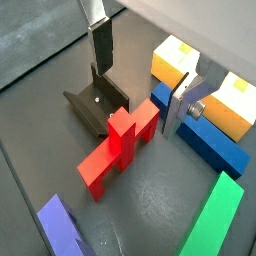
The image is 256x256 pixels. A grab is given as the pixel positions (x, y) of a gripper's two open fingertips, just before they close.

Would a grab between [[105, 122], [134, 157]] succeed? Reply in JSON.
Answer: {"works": true}

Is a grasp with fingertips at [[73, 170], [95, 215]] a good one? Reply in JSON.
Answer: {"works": false, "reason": "off_balance"}

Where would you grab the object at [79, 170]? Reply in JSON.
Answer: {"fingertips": [[106, 119], [140, 151]]}

